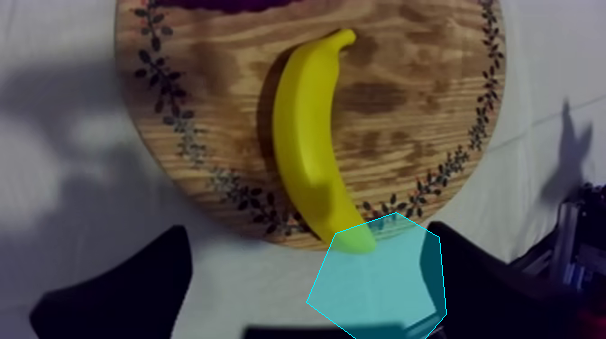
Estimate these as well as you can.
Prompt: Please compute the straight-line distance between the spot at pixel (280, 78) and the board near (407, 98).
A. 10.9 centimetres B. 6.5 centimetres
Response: A.

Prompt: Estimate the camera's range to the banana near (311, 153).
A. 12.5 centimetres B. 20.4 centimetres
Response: B.

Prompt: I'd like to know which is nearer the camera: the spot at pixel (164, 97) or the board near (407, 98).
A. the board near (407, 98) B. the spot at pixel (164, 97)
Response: B.

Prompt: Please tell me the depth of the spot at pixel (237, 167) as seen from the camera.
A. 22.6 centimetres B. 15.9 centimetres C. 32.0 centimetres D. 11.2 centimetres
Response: A.

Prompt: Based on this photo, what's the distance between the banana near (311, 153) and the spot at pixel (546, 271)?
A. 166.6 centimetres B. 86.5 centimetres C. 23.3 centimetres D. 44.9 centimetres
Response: D.

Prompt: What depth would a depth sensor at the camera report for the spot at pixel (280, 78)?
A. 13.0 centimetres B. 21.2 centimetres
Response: B.

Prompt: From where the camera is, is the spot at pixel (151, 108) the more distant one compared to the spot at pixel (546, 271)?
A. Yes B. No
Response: B.

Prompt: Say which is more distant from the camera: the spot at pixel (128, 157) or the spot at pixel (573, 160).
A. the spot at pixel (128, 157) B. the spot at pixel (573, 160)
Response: B.

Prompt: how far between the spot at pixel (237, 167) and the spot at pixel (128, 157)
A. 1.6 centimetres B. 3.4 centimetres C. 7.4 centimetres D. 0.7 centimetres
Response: C.

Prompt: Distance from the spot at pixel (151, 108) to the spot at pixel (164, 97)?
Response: 1.0 centimetres

